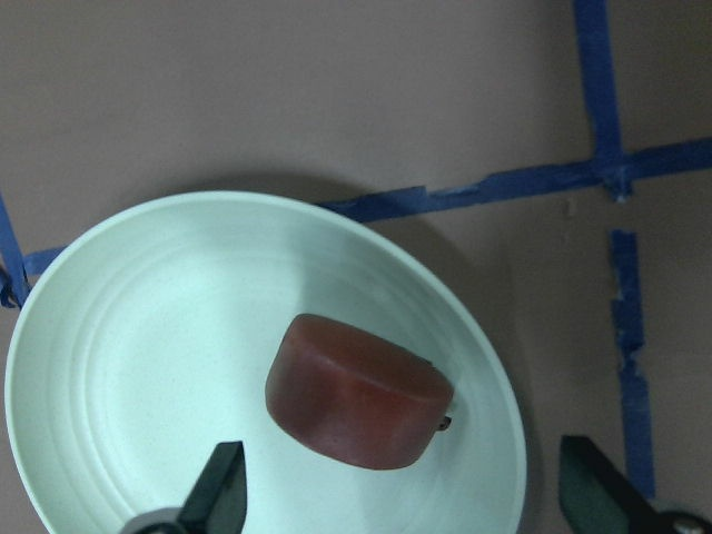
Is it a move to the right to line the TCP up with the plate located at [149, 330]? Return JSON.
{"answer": false}
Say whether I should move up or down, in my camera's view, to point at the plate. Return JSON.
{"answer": "up"}
